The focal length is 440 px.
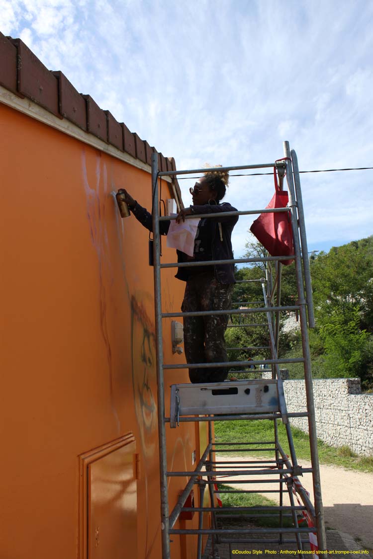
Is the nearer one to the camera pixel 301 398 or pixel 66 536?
pixel 66 536

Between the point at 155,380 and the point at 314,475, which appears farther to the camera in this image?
the point at 155,380

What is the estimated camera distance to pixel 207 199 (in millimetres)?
3764

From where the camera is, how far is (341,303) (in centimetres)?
2806

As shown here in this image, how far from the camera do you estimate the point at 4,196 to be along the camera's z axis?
72.9 inches

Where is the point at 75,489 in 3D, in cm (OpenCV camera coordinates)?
(-53, 101, 211)

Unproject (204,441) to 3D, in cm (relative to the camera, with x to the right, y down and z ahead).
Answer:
(30, 270, 725)

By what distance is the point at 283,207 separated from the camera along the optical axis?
2.95 meters

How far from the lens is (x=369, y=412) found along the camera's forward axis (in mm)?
13180

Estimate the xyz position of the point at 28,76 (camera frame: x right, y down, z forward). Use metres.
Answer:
(-0.74, -0.95, 2.03)

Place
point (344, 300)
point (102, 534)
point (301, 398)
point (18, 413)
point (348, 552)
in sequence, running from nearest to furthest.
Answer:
point (18, 413) → point (102, 534) → point (348, 552) → point (301, 398) → point (344, 300)

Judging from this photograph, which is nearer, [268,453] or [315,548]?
[315,548]

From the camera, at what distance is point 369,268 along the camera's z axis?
29.5m

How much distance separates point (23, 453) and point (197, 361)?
1.80m

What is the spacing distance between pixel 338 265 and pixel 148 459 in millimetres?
28810

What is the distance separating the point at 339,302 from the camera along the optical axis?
28266 mm

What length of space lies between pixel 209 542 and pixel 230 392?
586 cm

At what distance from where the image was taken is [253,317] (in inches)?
1077

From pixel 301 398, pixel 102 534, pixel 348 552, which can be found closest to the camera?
pixel 102 534

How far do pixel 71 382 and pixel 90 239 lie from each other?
88 cm

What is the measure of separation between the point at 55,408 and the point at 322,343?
26420 mm

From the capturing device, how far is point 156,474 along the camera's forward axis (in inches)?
142

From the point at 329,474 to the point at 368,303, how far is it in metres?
18.6
